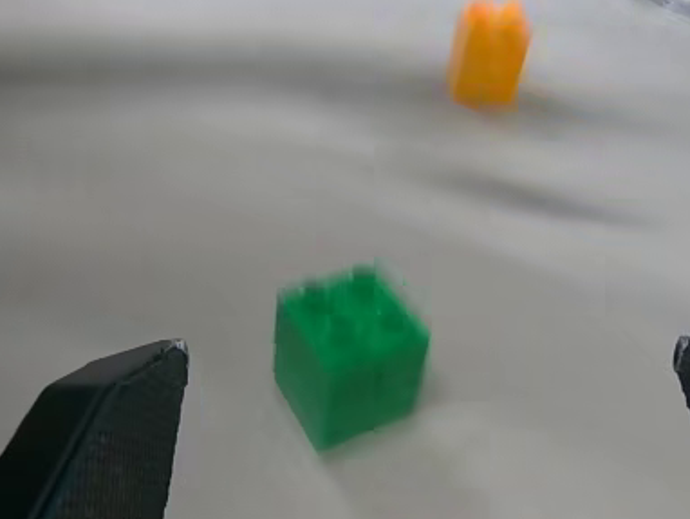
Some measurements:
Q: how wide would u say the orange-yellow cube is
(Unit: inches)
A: around 1.4 inches
